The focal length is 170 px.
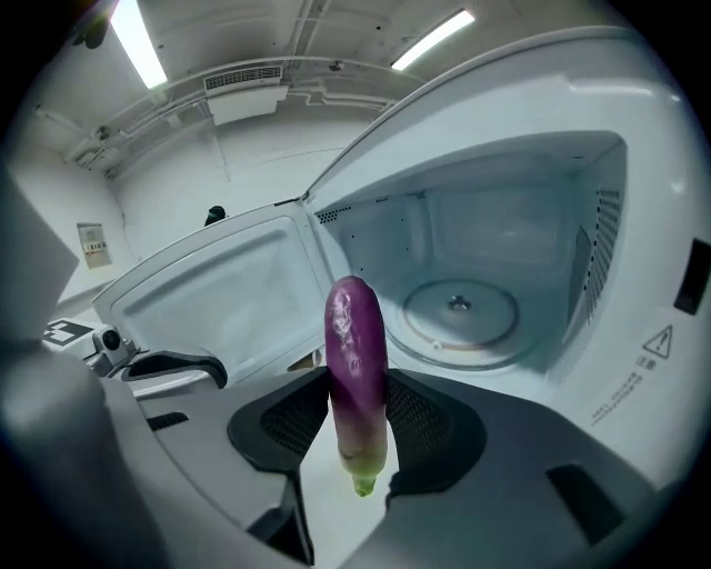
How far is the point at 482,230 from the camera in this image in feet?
0.888

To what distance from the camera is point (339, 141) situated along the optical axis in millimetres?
2208

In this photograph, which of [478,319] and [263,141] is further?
[263,141]

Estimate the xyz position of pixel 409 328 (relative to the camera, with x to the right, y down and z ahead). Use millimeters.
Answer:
(73, 58, 218)

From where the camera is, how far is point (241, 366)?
21.9 cm

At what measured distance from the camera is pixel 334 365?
0.098m

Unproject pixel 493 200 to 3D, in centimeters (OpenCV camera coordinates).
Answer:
(24.5, -15.0, 22.8)

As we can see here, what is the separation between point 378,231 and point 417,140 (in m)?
0.256

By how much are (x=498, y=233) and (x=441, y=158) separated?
294mm

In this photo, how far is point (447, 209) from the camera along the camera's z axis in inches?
12.42

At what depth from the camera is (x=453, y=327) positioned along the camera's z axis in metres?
0.197

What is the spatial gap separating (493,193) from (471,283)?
0.167 metres

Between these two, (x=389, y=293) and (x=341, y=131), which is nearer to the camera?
(x=389, y=293)

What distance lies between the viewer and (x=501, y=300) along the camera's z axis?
203 mm

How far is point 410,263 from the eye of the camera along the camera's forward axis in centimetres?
37.2

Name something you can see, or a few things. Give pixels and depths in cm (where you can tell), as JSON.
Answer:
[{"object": "eggplant", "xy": [356, 345], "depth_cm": 9.6}, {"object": "swung-out door", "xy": [212, 295], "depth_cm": 18.2}, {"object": "open microwave", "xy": [554, 177]}]

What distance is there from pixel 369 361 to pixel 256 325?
0.673ft
